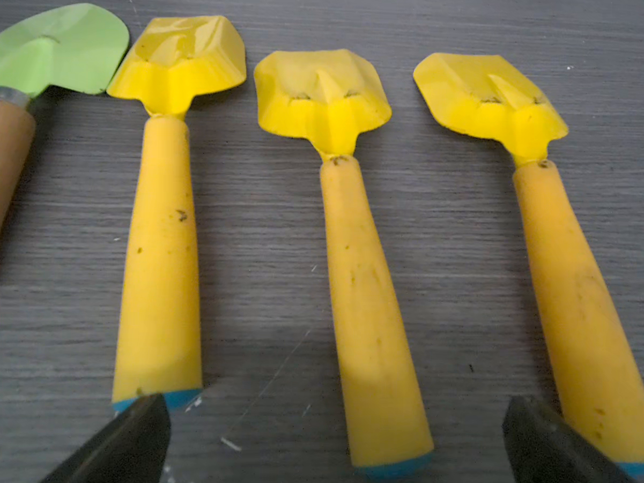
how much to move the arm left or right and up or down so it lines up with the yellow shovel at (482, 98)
Right: 6.3cm, then up: 5.4cm.
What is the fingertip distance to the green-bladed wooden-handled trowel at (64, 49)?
21.5cm.
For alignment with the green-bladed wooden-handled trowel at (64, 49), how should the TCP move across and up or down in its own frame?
Left: 14.9cm, then up: 7.2cm.
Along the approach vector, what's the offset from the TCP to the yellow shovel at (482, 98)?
11.4cm.
